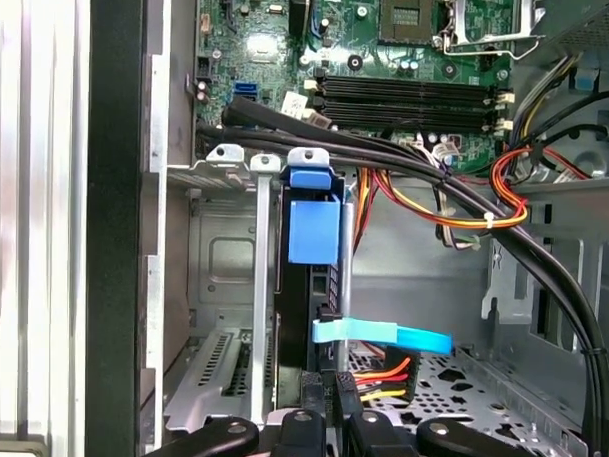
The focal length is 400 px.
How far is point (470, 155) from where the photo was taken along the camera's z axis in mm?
315

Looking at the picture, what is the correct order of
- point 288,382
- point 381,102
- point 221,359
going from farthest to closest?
1. point 381,102
2. point 221,359
3. point 288,382

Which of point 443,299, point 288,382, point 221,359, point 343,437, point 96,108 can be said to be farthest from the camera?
point 443,299

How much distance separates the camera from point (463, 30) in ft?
0.989

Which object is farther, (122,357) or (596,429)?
(596,429)

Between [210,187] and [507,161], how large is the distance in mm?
223

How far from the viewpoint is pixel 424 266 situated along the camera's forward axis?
33.2cm

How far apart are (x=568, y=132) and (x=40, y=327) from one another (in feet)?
1.504

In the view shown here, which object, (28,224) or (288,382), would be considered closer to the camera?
(288,382)

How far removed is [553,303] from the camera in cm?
31.8

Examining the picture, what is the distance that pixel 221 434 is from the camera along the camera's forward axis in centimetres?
10.3

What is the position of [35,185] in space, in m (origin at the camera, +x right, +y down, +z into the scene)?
(-0.211, -0.034, 0.308)

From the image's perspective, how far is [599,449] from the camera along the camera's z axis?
18.6 centimetres

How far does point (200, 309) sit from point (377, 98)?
0.214 metres

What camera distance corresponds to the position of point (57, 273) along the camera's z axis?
311 mm

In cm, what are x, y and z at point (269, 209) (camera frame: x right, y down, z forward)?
(-1.5, -0.8, 17.0)

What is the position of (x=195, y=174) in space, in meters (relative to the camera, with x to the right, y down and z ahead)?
(-0.051, -0.025, 0.186)

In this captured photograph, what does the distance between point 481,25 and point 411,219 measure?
0.161 m

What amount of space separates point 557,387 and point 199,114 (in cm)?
30.6

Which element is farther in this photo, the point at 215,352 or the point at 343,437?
the point at 215,352

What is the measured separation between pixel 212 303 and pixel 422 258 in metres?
0.177

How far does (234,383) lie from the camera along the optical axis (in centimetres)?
22.1

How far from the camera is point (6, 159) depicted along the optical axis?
1.004 feet
